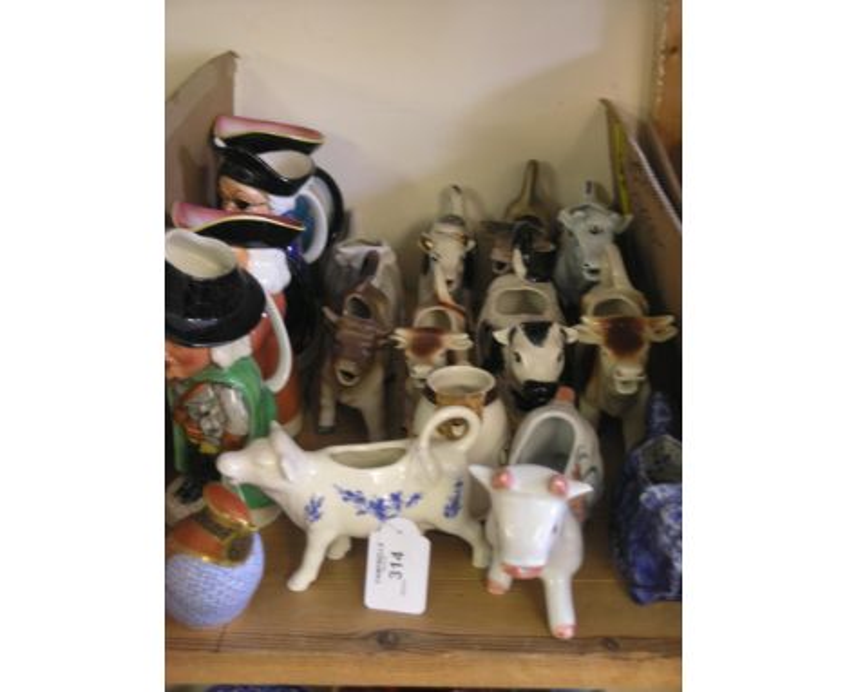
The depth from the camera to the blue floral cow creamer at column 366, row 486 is 84.7 centimeters.
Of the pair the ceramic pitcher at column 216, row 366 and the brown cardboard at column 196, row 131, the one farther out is the brown cardboard.
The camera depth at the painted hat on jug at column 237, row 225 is 90.8 centimeters.
